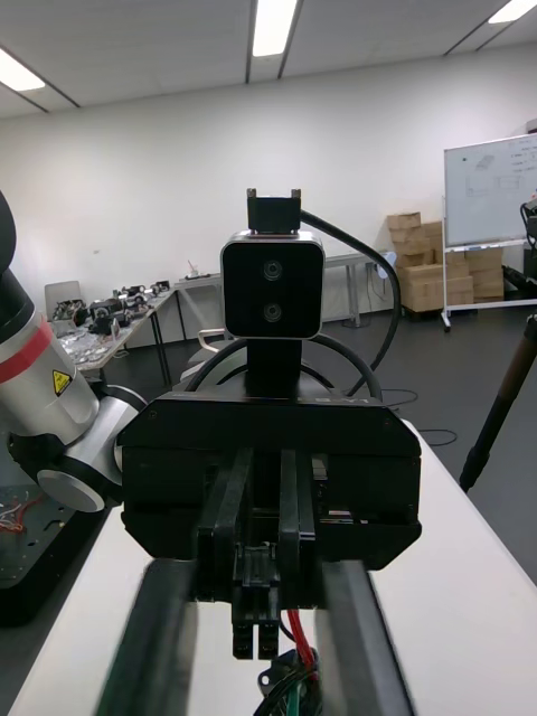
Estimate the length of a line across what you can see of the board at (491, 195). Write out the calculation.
Actual size ≈ 85.1 cm
Edges: (491, 142), (491, 241)
Apparent size = 241 - 142 = 99 px
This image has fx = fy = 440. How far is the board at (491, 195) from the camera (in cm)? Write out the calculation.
Depth = focal length × actual size / apparent size = 440 × 85.1 / 99 = 378.2 cm
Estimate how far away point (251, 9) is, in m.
3.098
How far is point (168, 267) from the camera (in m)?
4.840
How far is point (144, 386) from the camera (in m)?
3.781
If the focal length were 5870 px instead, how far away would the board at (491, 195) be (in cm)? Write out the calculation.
Depth = focal length × actual size / apparent size = 5870 × 85.1 / 99 = 5045.8 cm
